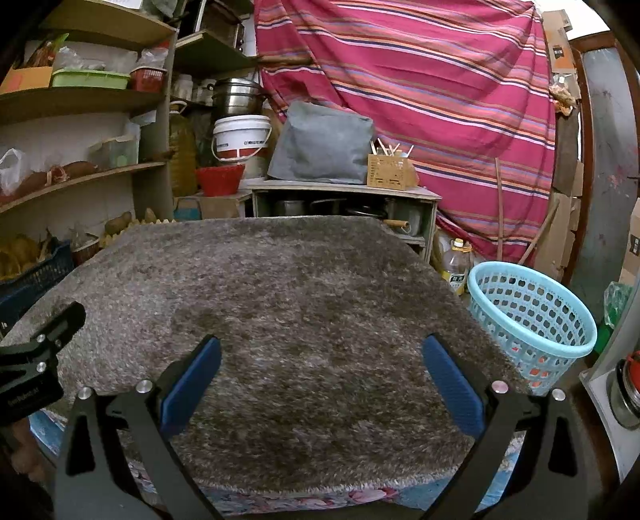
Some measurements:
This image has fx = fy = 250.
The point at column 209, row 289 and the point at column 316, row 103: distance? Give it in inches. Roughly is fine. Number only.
46

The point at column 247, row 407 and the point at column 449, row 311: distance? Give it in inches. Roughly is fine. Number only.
9

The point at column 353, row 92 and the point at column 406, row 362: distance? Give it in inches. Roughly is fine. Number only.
52

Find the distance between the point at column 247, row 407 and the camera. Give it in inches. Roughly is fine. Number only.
6

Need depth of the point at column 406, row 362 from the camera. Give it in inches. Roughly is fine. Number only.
8

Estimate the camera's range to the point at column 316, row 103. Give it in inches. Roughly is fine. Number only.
43

